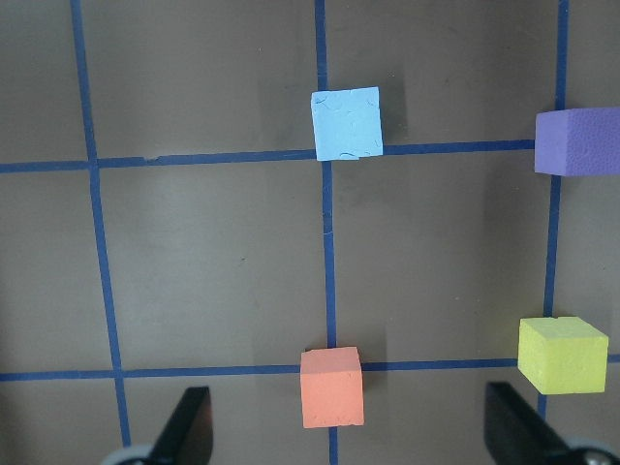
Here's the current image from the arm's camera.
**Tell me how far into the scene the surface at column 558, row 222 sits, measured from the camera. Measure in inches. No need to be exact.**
I'd estimate 19 in.

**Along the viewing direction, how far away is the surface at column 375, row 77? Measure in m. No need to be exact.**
0.45 m or so.

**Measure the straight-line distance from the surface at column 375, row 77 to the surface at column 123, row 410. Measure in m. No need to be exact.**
The distance is about 0.47 m.

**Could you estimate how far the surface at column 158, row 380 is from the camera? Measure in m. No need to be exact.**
That's 0.52 m.

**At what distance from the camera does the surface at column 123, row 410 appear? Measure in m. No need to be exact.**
I'd estimate 0.53 m.

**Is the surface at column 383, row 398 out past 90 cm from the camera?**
No

